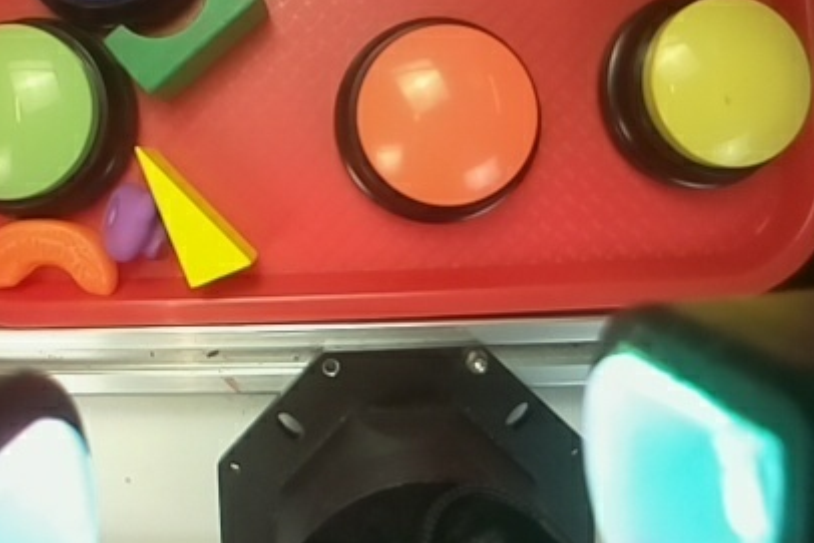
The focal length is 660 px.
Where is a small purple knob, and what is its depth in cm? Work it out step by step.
Location: (133, 223)
Edge pixels: (123, 184), (139, 258)
Size in the image = √((139 − 123)² + (258 − 184)²) = 76 px
Real size ≈ 3.1 cm
Depth = focal length × real size / size in the image = 660 × 3.1 / 76 = 26.9 cm
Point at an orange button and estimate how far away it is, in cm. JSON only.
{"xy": [446, 117], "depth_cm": 25.6}
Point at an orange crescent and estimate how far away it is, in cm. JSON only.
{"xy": [43, 259], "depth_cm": 26.7}
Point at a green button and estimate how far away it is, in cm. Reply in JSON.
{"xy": [11, 109], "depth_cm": 24.8}
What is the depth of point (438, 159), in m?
0.256
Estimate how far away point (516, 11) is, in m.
0.290
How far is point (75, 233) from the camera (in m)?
0.266
